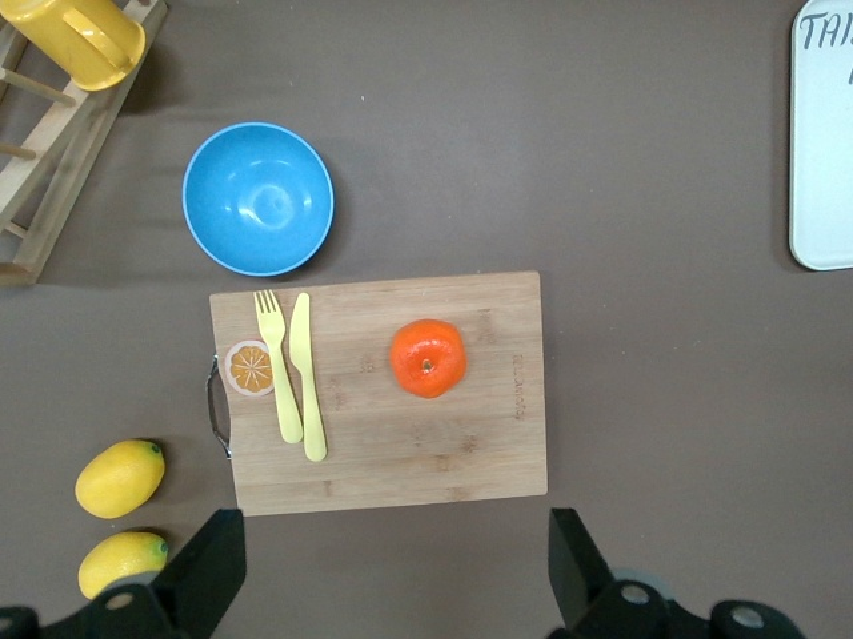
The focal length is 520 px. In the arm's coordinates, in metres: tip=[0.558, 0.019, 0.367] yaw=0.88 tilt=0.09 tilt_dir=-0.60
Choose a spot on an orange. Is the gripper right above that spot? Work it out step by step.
Orange: pixel (428, 356)
Spot straight below the gripper: (416, 333)
Offset right in the image ≈ 0.010 m
Offset up in the image ≈ -0.019 m
Image right, in the arm's axes = (cos(yaw), sin(yaw)) = (cos(0.88), sin(0.88)) = (0.637, 0.771)
Image up, in the arm's axes = (-sin(yaw), cos(yaw)) = (-0.771, 0.637)
Move = offset right · image right + offset up · image up = 0.010 · (0.637, 0.771) + (-0.019) · (-0.771, 0.637) = (0.021, -0.004) m
New position = tip + move = (0.558, 0.019) + (0.021, -0.004) = (0.579, 0.015) m
Length of the move = √(0.021² + (-0.004)²) = 0.021 m
Lined up (within 0.02 m)? 0.021 ≥ 0.02, so no
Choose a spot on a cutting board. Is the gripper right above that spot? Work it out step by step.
Cutting board: pixel (404, 449)
Spot straight below the gripper: (416, 333)
Offset right in the image ≈ -0.018 m
Offset up in the image ≈ -0.130 m
Image right, in the arm's axes = (cos(yaw), sin(yaw)) = (cos(0.88), sin(0.88)) = (0.637, 0.771)
Image up, in the arm's axes = (-sin(yaw), cos(yaw)) = (-0.771, 0.637)
Move = offset right · image right + offset up · image up = -0.018 · (0.637, 0.771) + (-0.130) · (-0.771, 0.637) = (0.089, -0.097) m
New position = tip + move = (0.558, 0.019) + (0.089, -0.097) = (0.647, -0.078) m
Length of the move = √(0.089² + (-0.097)²) = 0.132 m
Lined up (within 0.02 m)? 0.132 ≥ 0.02, so no
